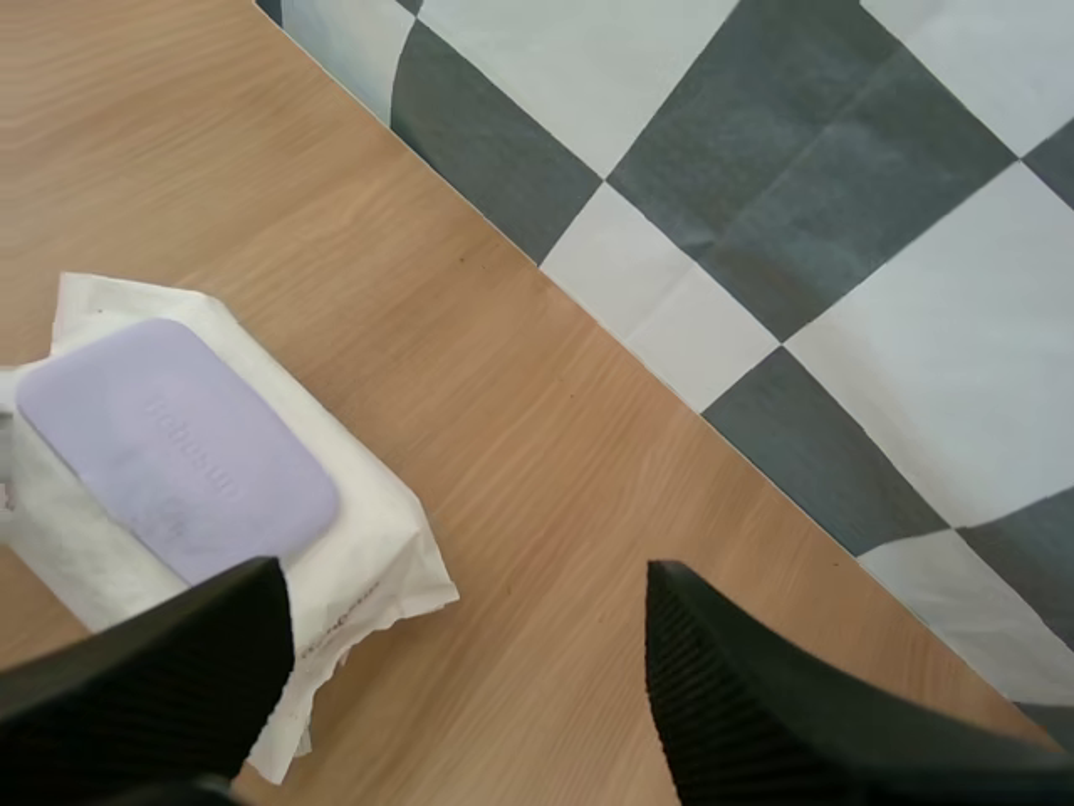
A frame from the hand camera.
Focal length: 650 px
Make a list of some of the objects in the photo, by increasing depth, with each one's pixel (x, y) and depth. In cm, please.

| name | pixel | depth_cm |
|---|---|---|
| purple soap bar | [168, 439] | 23.9 |
| white tissue pack | [378, 565] | 27.1 |
| black and white checkered sheet | [839, 232] | 36.1 |

